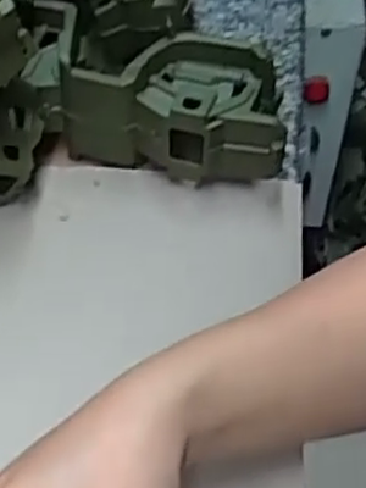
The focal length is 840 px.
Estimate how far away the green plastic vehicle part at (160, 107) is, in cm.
49.4
